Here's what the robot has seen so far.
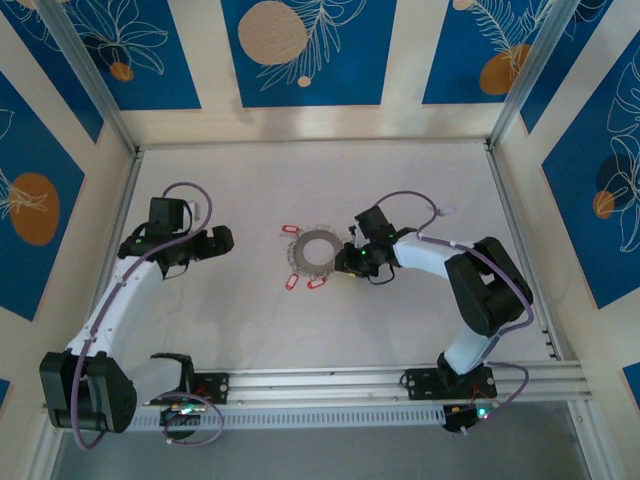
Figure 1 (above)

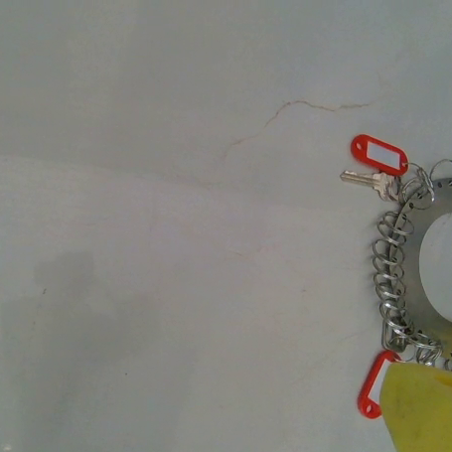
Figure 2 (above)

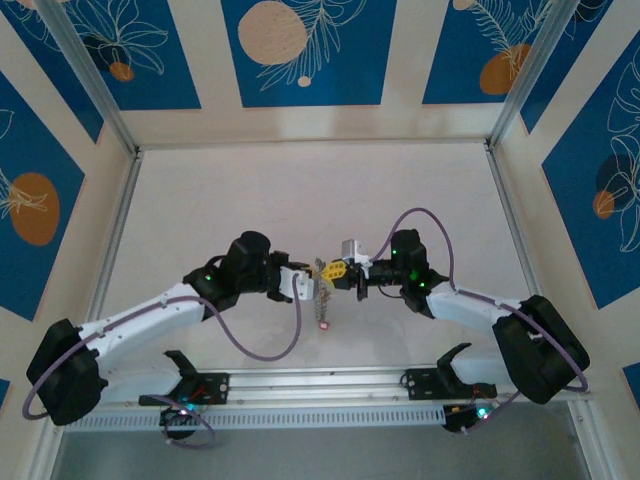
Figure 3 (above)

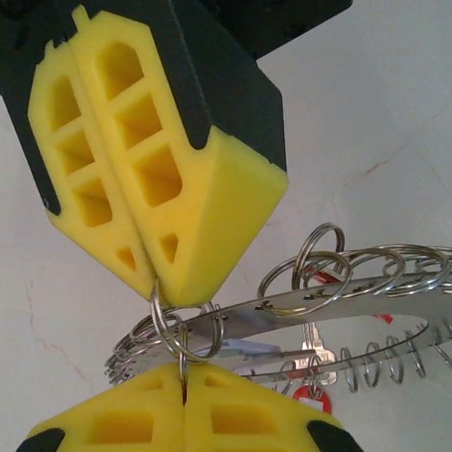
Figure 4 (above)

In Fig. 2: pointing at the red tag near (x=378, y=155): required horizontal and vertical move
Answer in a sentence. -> Go 14.4 cm right and 0.3 cm up.
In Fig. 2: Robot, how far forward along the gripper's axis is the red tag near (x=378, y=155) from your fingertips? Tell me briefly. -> About 21.7 cm along the axis.
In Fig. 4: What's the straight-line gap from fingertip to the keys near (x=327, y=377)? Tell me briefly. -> 16.0 cm, roughly.
